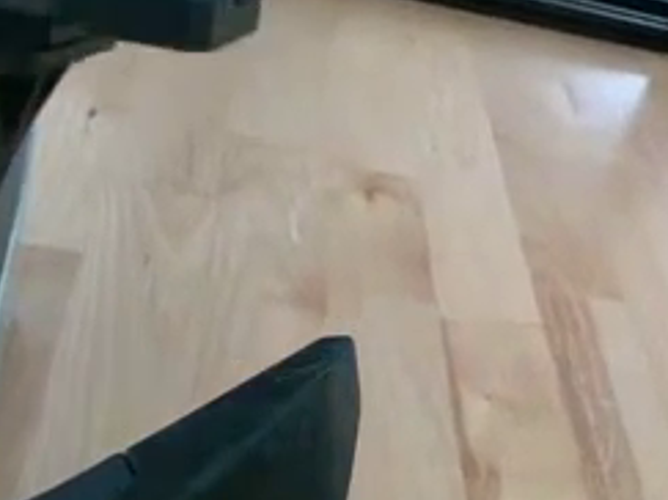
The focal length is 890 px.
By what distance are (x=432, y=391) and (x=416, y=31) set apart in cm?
29.4

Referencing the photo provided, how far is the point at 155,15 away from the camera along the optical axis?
0.20m

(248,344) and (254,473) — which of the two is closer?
(254,473)

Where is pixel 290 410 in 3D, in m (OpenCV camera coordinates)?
(-0.004, 0.015, 0.088)

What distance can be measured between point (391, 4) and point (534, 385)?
323mm

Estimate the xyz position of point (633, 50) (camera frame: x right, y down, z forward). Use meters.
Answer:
(0.218, -0.146, 0.619)

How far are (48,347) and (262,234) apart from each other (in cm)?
9.9

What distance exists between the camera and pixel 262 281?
377 millimetres

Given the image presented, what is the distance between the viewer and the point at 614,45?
62.0 centimetres

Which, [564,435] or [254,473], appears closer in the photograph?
[254,473]

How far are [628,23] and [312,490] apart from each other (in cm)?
59.6

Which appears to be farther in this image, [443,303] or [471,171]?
[471,171]

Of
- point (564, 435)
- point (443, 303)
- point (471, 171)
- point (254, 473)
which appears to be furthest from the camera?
point (471, 171)

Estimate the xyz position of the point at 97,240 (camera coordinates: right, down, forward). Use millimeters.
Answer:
(-89, -4, 379)

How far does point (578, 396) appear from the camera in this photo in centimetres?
35.6

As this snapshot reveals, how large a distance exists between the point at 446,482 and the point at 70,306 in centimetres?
14.9

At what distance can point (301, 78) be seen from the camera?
49.9 centimetres

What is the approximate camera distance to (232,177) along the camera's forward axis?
42.4 cm

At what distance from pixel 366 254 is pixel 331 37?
19.1 cm

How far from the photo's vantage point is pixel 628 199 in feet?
1.55

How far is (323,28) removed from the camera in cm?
54.4

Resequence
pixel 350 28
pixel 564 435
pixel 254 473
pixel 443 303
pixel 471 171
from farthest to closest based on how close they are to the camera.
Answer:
1. pixel 350 28
2. pixel 471 171
3. pixel 443 303
4. pixel 564 435
5. pixel 254 473

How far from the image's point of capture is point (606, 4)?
63.9cm
